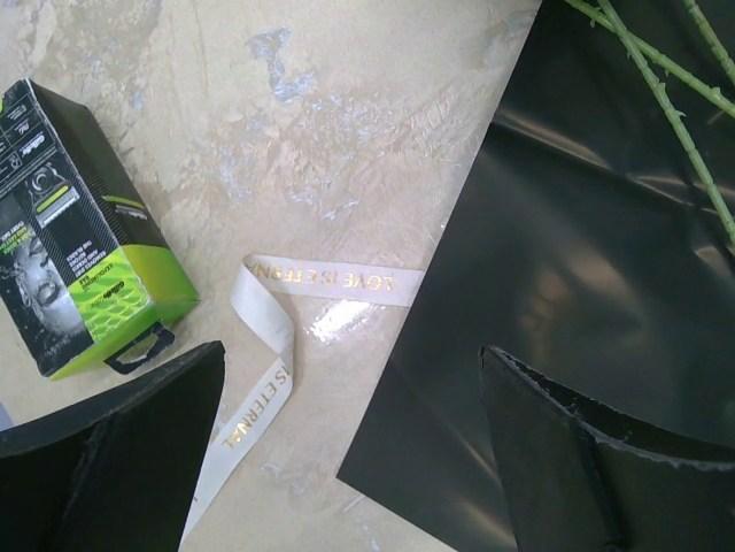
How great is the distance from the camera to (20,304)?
0.296 meters

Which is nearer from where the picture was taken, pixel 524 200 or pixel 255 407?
pixel 524 200

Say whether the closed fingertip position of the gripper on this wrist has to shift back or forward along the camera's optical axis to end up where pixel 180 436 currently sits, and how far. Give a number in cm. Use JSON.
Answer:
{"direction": "back", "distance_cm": 3.5}

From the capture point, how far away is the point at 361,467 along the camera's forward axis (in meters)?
0.305

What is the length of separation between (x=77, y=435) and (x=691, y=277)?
30.6 centimetres

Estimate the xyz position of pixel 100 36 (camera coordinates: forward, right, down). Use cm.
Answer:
(34.7, -21.5, -19.1)

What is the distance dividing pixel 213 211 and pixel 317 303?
10.5 centimetres

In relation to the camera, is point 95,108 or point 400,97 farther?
point 95,108

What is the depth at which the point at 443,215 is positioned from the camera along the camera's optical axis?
296 millimetres

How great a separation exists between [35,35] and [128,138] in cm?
12.4

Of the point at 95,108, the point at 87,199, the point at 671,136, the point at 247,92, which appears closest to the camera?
the point at 671,136

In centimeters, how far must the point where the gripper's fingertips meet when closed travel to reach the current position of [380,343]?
15.7

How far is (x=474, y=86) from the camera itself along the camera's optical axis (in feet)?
0.958

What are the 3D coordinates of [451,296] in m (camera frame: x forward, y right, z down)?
(0.292, 0.050, 0.011)

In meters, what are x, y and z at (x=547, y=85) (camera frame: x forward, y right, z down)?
(0.280, 0.108, -0.122)

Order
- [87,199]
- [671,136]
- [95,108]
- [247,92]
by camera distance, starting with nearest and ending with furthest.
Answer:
[671,136]
[87,199]
[247,92]
[95,108]

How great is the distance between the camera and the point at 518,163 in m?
0.283

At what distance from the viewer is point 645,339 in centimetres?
26.9

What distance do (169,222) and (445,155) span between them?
0.683 ft

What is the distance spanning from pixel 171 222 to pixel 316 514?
0.777 feet

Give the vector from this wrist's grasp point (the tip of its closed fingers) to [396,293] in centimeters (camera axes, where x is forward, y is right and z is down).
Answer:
(15.3, 2.3, -1.5)

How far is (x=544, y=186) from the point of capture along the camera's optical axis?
280 millimetres

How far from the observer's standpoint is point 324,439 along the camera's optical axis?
311 mm

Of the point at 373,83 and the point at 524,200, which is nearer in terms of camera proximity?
the point at 524,200

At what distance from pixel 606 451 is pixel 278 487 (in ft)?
0.970

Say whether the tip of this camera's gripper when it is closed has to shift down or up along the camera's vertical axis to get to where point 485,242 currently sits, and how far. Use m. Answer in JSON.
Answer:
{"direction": "up", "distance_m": 0.048}

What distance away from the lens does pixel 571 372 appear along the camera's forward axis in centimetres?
27.7
